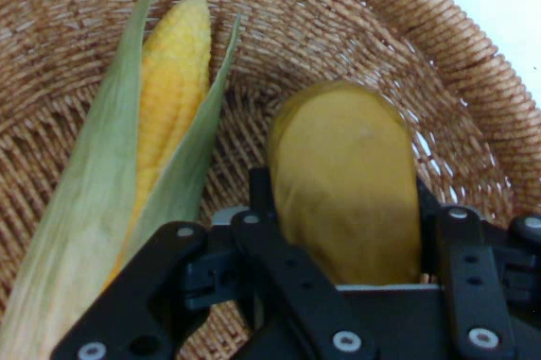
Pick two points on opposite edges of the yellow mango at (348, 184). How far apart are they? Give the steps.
Actual size ≈ 4.0 cm
Endpoints: (273, 192), (415, 178)
Apparent size = √((415 - 273)² + (192 - 178)²) = 143 px
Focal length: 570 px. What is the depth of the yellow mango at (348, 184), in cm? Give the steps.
Distance from the camera = focal length × actual size / apparent size = 570 × 4.0 / 143 = 15.9 cm
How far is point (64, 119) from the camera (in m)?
0.236
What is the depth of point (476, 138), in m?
0.197
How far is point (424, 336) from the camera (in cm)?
10.4
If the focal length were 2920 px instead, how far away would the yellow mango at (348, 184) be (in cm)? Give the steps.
Distance from the camera = focal length × actual size / apparent size = 2920 × 4.0 / 143 = 81.7 cm
